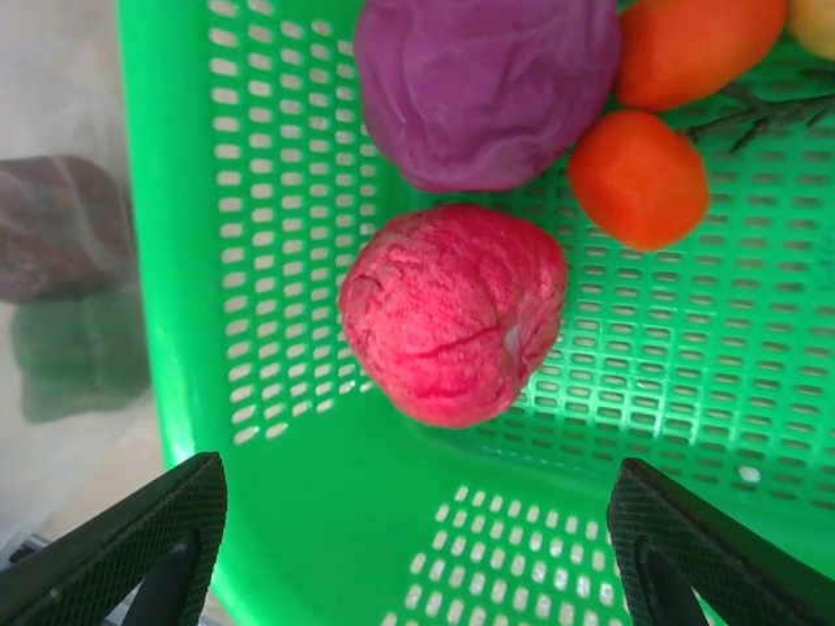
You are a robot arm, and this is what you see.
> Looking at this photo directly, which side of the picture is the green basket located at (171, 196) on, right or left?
Left.
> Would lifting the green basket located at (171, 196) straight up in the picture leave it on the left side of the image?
Yes.
